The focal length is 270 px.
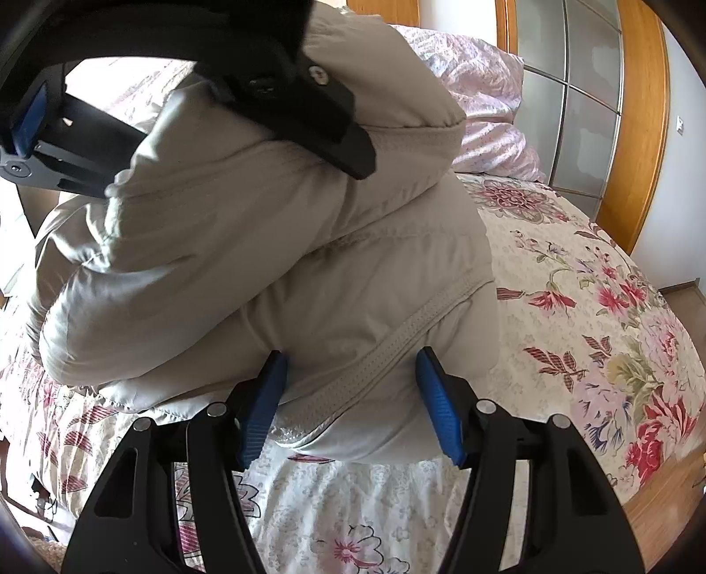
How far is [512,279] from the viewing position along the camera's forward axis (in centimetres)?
20.4

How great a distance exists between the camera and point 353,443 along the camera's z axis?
100 mm

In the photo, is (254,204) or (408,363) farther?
(408,363)

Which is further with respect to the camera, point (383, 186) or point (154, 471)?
point (383, 186)

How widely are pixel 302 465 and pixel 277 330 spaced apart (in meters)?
0.071

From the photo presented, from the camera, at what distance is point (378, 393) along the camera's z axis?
0.103 metres

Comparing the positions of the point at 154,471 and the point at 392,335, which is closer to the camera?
the point at 154,471

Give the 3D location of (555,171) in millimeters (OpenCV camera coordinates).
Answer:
(901, -509, 873)

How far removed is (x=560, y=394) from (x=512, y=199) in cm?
31.3

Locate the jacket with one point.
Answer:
[264, 264]

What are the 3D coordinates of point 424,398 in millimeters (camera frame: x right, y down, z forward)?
(28, 43, 97)

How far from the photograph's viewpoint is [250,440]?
67 millimetres

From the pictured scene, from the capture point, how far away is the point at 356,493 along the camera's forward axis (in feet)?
0.324

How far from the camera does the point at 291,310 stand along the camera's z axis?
0.332 feet

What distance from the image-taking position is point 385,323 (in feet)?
0.339

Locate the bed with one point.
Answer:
(596, 309)

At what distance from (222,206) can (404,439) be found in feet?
0.354

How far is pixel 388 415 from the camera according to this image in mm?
101
